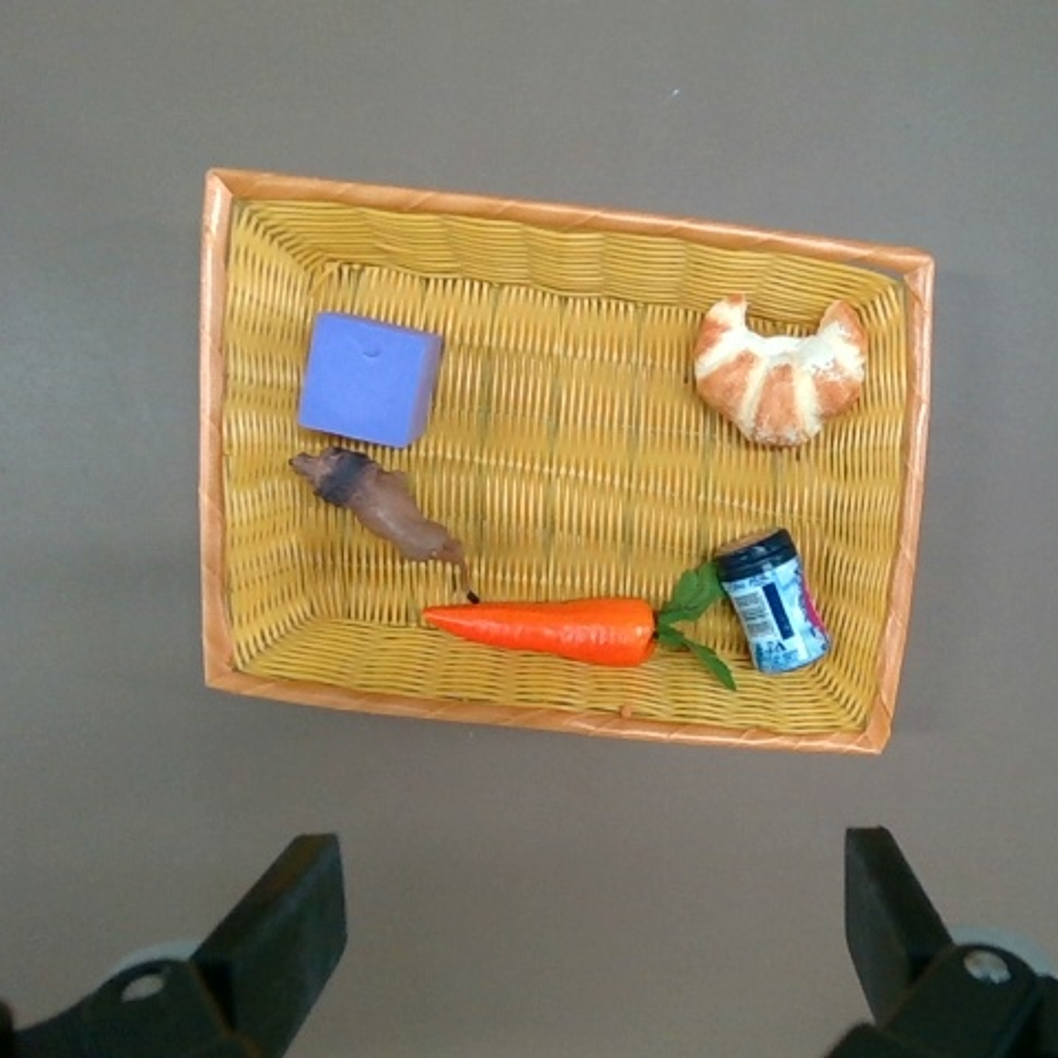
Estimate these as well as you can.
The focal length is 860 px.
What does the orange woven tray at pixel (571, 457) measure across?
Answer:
Approximately 15.5 inches.
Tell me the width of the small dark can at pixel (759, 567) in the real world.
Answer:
Approximately 1.7 inches.
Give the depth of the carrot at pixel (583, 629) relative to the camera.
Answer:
Approximately 20.0 inches.
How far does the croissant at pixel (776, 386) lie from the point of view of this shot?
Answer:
Approximately 18.8 inches.
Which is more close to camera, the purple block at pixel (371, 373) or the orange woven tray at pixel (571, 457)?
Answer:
The purple block.
